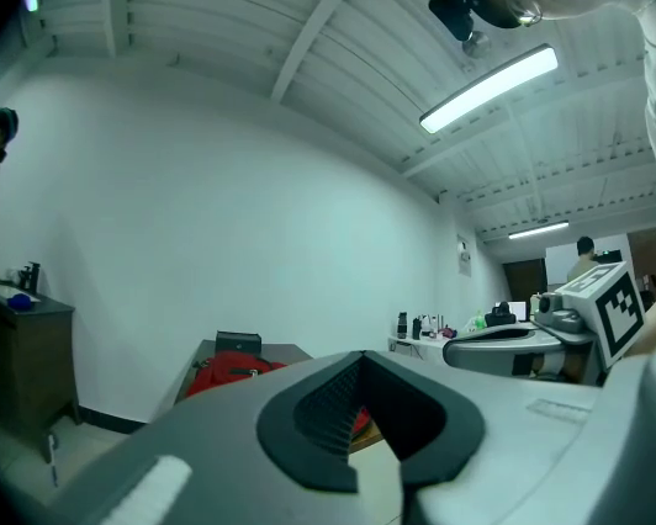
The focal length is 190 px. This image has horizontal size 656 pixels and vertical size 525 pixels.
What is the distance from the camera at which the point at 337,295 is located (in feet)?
4.818

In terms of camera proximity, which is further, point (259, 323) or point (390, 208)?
point (390, 208)

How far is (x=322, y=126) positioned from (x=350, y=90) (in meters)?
0.443

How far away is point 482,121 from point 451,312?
7.521 feet

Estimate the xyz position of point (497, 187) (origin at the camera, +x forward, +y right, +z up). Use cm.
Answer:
(209.8, 261.6, 120.6)

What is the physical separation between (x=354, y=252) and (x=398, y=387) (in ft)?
5.132

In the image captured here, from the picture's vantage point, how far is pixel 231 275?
112.0cm

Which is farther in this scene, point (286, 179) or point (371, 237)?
point (371, 237)

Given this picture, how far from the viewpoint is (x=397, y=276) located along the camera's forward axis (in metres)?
1.856

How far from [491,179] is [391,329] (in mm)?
2603

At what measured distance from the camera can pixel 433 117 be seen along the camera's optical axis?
110.1 cm

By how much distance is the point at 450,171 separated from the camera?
2099mm

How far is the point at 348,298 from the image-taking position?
151.4 centimetres

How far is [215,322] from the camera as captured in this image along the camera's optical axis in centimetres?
103.3

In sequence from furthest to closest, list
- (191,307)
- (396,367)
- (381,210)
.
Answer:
(381,210) → (191,307) → (396,367)

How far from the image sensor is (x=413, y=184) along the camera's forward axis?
2.311 metres

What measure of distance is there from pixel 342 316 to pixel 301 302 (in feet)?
1.197

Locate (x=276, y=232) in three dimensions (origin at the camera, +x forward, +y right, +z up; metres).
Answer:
(1.300, -0.362, 0.212)

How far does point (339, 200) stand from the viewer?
1614mm

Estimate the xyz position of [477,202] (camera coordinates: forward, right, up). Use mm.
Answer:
(2523, 2554, 1062)

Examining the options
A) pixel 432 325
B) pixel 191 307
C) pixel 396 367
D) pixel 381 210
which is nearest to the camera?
pixel 396 367

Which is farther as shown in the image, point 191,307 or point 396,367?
point 191,307

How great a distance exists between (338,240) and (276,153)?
87.5 centimetres
